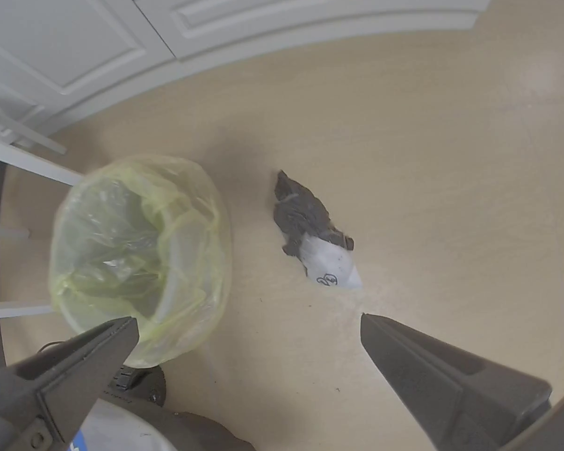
Is it more than 10 inches from the camera to pixel (438, 272)?
Answer: Yes
Is pixel (331, 190) more distant from the camera than 40 inches?
Answer: No
From the viewpoint of this shot, is pixel (375, 125) under 30 inches away?
Answer: Yes
Verify: pixel (90, 312) has smaller depth from the camera than pixel (238, 304).
Answer: Yes
